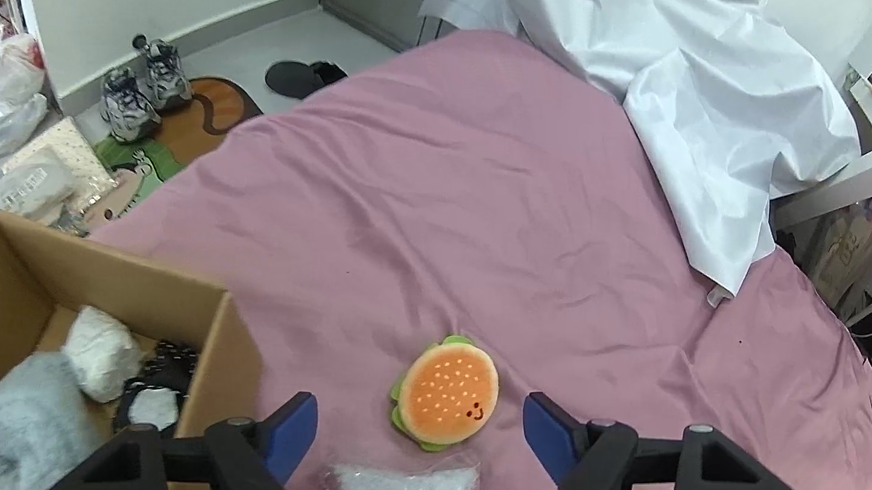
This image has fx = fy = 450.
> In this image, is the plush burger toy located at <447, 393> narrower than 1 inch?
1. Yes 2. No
2. No
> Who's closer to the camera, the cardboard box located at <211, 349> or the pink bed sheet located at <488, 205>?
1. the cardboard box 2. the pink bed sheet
1. the cardboard box
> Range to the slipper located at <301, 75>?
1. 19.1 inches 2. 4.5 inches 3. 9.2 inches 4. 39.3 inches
4. 39.3 inches
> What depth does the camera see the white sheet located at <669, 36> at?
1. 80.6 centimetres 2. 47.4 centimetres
2. 47.4 centimetres
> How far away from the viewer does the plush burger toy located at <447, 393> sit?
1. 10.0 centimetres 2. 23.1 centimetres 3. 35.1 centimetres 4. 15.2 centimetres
2. 23.1 centimetres
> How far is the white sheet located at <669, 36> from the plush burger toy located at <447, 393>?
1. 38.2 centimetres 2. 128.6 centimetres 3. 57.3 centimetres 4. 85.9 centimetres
3. 57.3 centimetres
